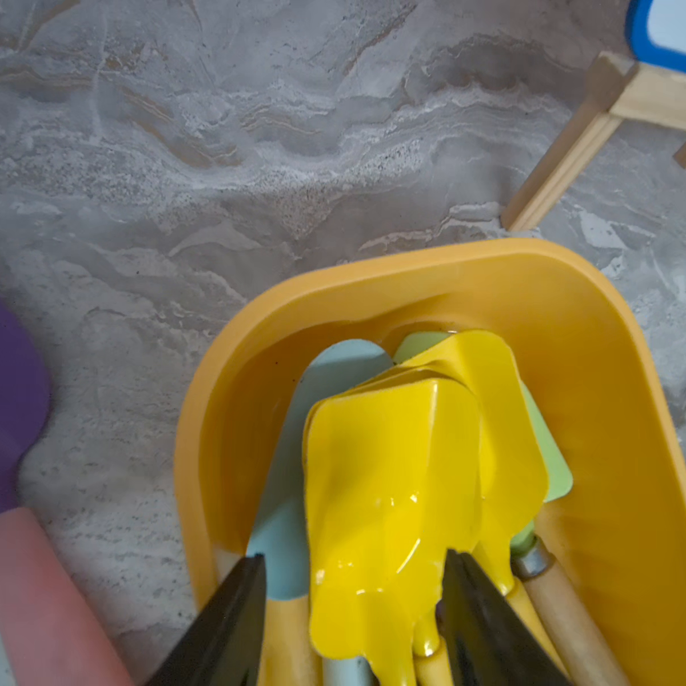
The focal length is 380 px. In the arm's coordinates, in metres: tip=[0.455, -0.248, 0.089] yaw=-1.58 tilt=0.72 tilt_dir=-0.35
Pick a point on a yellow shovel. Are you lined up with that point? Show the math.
Yellow shovel: at (385, 475)
Going straight down, the gripper lands at: (345, 558)
Gap right in the image ≈ 0.009 m
Gap up in the image ≈ 0.020 m
Image right, in the arm's axes = (cos(yaw), sin(yaw)) = (cos(-1.58), sin(-1.58)) = (-0.009, -1.000)
Image up, in the arm's axes = (-sin(yaw), cos(yaw)) = (1.000, -0.009)
Move = gap right × image right + gap up × image up = 0.009 × (-0.009, -1.000) + 0.020 × (1.000, -0.009) = (0.020, -0.009) m
Target = tip + move = (0.455, -0.248) + (0.020, -0.009) = (0.475, -0.257) m
Length of the move = √(0.020² + (-0.009)²) = 0.022 m
Lined up (within 0.02 m)? 0.022 ≥ 0.02, so no
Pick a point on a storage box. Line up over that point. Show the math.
Storage box: at (616, 367)
Going straight down, the gripper lands at: (345, 558)
Gap right in the image ≈ 0.111 m
Gap up in the image ≈ 0.054 m
Image right, in the arm's axes = (cos(yaw), sin(yaw)) = (cos(-1.58), sin(-1.58)) = (-0.009, -1.000)
Image up, in the arm's axes = (-sin(yaw), cos(yaw)) = (1.000, -0.009)
Move = gap right × image right + gap up × image up = 0.111 × (-0.009, -1.000) + 0.054 × (1.000, -0.009) = (0.053, -0.111) m
Target = tip + move = (0.455, -0.248) + (0.053, -0.111) = (0.508, -0.359) m
Length of the move = √(0.053² + (-0.111)²) = 0.123 m
Lined up already (within 0.02 m)? 0.123 ≥ 0.02, so no
